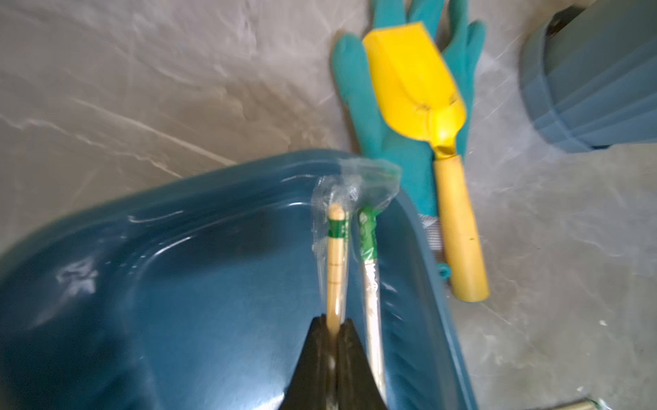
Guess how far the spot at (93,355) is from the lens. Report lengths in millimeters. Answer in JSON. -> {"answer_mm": 112}
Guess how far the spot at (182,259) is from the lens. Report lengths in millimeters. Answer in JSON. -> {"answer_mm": 133}
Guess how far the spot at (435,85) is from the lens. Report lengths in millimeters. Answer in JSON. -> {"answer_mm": 159}
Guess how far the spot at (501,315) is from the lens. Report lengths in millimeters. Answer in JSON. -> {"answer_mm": 203}
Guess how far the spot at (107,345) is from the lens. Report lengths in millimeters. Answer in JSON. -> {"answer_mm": 117}
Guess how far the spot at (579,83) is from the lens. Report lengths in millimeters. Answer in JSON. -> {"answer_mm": 185}
